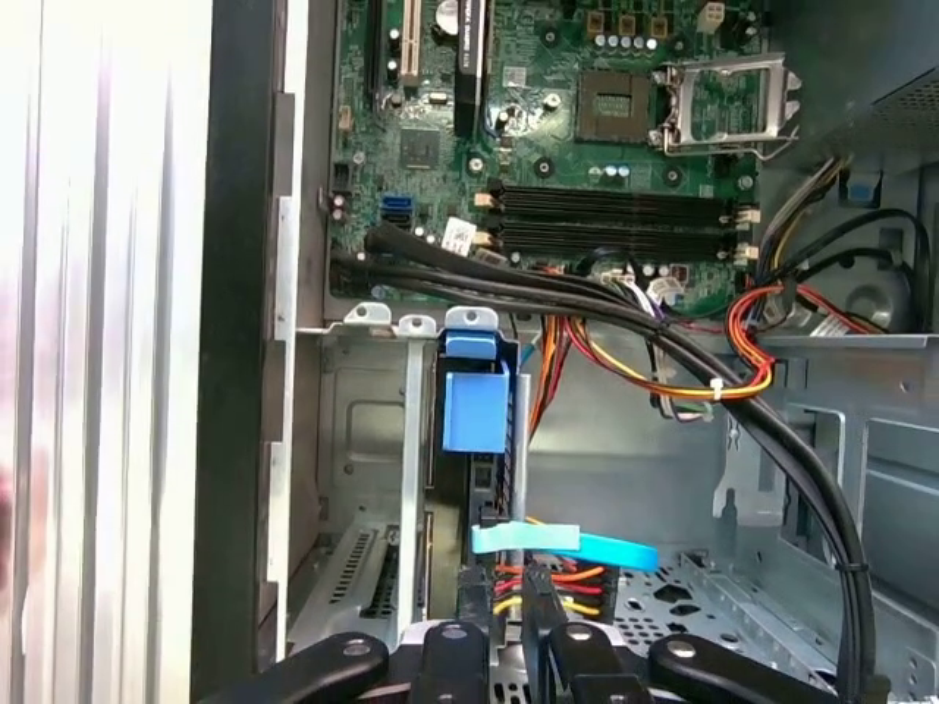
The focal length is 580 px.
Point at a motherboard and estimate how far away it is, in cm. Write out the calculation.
Position in the image: (523, 132)
Endpoints: (335, 123), (759, 159)
Apparent span = √((759 − 335)² + (159 − 123)²) = 426 px
Real span ≈ 24.6 cm
Distance from the camera = focal length × real span / apparent span = 580 × 24.6 / 426 = 33.5 cm
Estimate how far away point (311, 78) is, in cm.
28.8
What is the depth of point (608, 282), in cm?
31.2
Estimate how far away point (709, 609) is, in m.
0.290
